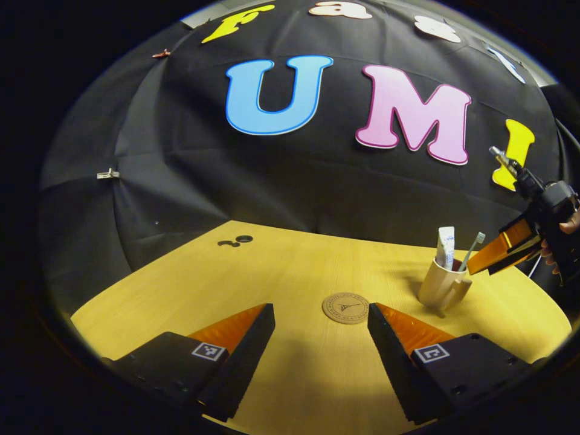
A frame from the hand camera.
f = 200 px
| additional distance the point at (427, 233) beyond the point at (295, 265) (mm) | 85 |
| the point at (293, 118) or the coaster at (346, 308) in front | coaster at (346, 308) |
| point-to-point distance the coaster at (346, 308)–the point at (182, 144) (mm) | 699 |
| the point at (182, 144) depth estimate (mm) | 542 |
